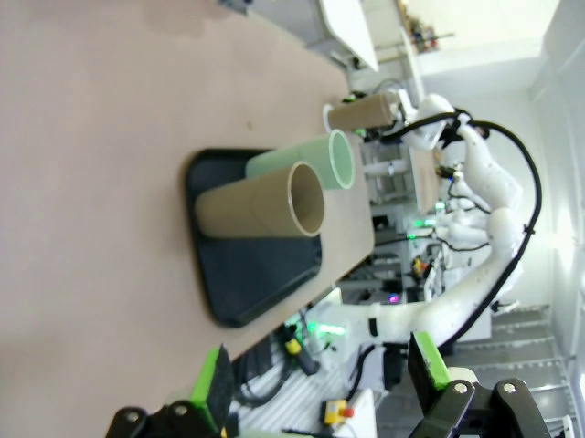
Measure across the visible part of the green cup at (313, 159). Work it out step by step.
True size ≈ 16.4 cm
Edge pixels: (250, 159), (353, 159)
Size in the image = 353 - 250 = 103 px
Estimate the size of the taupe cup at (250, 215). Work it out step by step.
True size ≈ 16.7 cm
Edge pixels: (201, 231), (322, 193)
Size in the image = √((322 - 201)² + (231 - 193)²) = 127 px
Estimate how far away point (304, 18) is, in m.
1.667
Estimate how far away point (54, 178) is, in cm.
27.0
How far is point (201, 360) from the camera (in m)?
0.413
